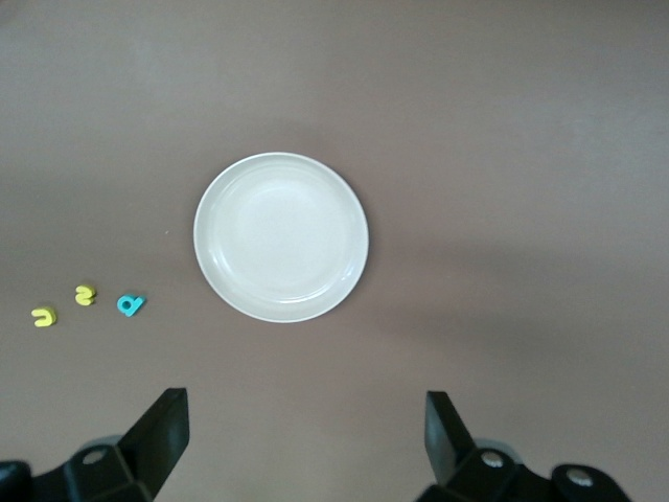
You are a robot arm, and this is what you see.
1. Tell me the distance from the viewpoint to the surface at (8,250). I need it in m. A rough figure will do.
Roughly 0.50m from the viewpoint.
2. Can you tell if the surface at (484,449) is closer to the camera than the surface at (78,134)?
yes
3. Tell me the distance from the camera to the surface at (306,443). I need it in m. A rough figure will do.
Estimated at 0.56m.
4. How much distance separates the camera from the surface at (163,190)? I need it in m. A rough figure will do.
It's 0.48m away.
5. What's the distance to the surface at (421,92) from the camera position? I need it in m. A rough figure will do.
Approximately 0.44m.
6. what depth is the surface at (563,122) at
I need it in m. A rough figure will do.
Approximately 0.44m.
